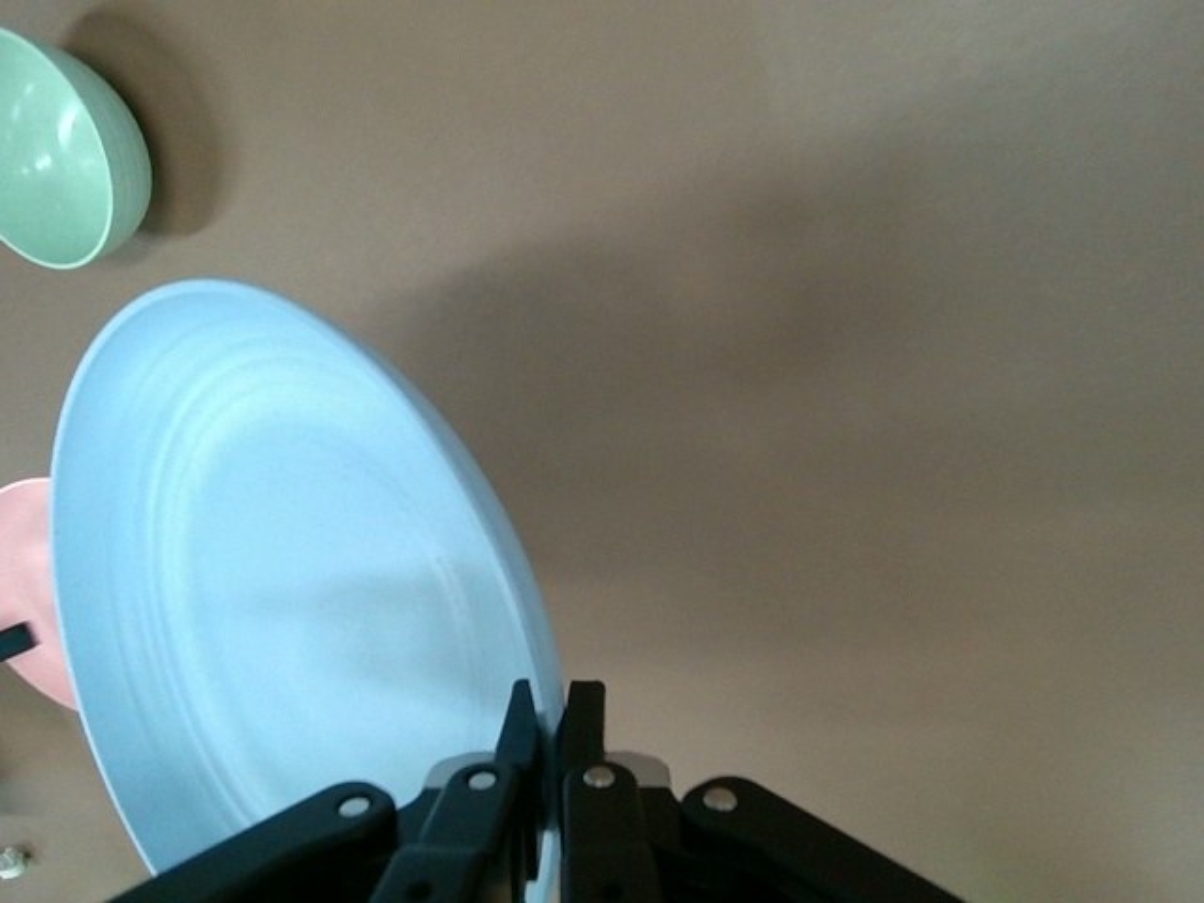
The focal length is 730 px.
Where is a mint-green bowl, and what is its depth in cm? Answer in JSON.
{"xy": [72, 149], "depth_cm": 46.6}
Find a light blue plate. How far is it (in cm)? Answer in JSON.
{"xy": [294, 584], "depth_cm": 20.5}
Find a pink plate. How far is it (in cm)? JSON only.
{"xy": [27, 584], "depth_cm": 58.9}
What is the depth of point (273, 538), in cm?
20.3
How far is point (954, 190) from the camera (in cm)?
33.8
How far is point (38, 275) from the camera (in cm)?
55.0
